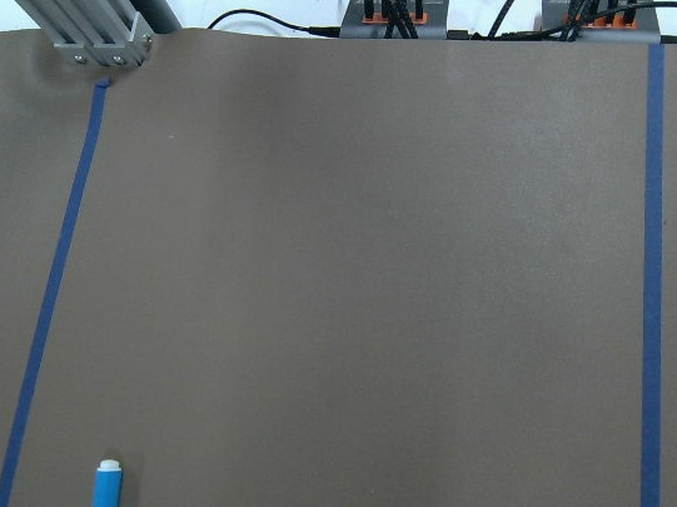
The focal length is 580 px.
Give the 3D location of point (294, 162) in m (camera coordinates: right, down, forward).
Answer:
(-0.031, -0.065, 0.413)

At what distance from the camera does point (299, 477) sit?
35.0 centimetres

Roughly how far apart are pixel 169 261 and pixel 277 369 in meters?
0.11

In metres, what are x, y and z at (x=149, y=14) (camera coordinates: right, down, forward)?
(-0.162, -0.205, 0.499)

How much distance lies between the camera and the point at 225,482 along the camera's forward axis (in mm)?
356

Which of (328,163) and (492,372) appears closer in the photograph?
(492,372)

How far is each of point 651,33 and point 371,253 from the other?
0.31m

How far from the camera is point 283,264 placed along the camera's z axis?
39.2cm

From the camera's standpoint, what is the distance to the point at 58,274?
416 millimetres

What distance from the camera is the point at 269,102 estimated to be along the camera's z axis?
1.411ft

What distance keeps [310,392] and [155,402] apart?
0.342 ft

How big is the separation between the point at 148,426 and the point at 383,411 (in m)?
0.15

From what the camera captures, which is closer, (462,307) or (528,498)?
(528,498)

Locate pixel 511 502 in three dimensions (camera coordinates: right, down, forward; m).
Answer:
(0.099, 0.143, 0.329)

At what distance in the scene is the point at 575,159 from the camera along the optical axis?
0.38 m

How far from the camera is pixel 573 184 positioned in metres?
0.38

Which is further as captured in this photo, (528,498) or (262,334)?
(262,334)

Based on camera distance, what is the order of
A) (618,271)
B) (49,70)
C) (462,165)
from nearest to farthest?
(618,271)
(462,165)
(49,70)

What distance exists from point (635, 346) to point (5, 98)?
19.60 inches

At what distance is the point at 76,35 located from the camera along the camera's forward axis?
42.9 centimetres

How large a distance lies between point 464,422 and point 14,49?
1.504ft

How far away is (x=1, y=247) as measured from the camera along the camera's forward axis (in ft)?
1.41

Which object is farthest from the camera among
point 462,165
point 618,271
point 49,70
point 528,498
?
point 49,70
